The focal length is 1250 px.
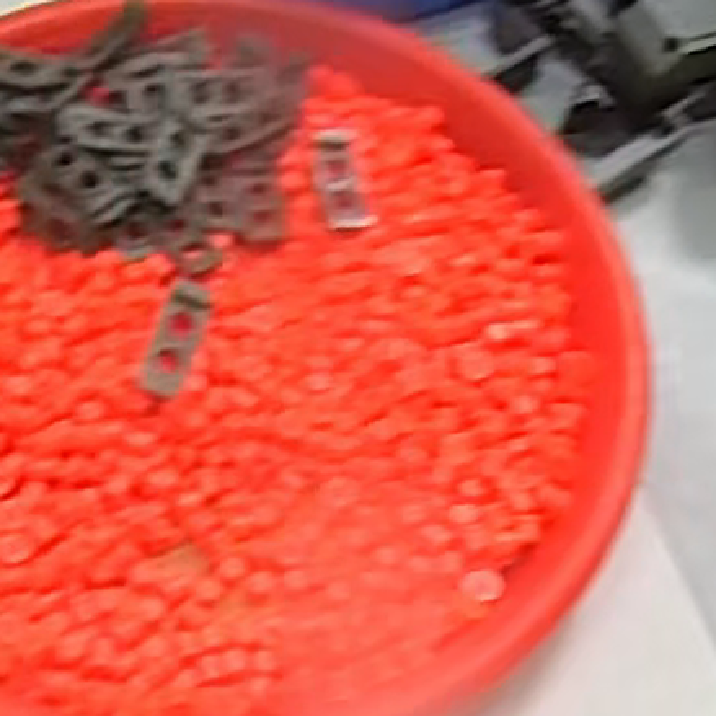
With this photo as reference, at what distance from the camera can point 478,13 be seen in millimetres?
467

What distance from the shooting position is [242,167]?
1.336 ft

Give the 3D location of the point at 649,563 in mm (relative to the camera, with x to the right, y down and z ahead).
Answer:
(85, 61, 373)

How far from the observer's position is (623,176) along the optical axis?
1.446 feet

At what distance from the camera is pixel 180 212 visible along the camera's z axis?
39.0 centimetres

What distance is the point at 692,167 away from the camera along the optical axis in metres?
0.45

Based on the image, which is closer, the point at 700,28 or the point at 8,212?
the point at 8,212

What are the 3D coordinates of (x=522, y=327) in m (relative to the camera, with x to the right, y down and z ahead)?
(0.047, -0.008, 0.377)

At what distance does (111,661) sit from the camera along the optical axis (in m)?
0.32

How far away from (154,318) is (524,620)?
0.444ft

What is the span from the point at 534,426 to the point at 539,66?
0.16 m

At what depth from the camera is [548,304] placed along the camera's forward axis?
0.38 metres

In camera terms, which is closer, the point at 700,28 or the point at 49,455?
the point at 49,455

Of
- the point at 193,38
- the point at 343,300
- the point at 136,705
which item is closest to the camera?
the point at 136,705

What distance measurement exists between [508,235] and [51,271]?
0.460ft

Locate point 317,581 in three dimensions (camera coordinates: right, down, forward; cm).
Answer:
(-1.1, 6.2, 34.3)

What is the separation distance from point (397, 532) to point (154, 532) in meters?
0.07

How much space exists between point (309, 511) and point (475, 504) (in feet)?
0.15

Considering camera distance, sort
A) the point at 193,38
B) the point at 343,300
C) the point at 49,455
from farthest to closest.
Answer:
the point at 193,38
the point at 343,300
the point at 49,455

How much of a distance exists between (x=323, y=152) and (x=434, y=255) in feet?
0.16

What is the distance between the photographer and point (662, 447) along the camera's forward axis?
38.9 centimetres

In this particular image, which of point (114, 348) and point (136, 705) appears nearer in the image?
point (136, 705)

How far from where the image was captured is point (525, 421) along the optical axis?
14.30 inches
